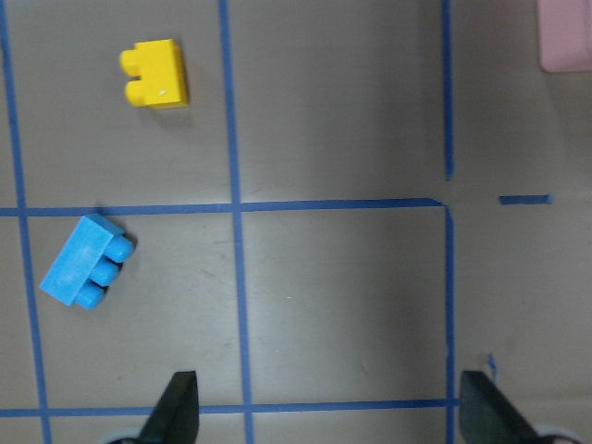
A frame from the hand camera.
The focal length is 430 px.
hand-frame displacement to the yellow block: 160 millimeters to the left; 188 millimeters up; 295 millimeters forward
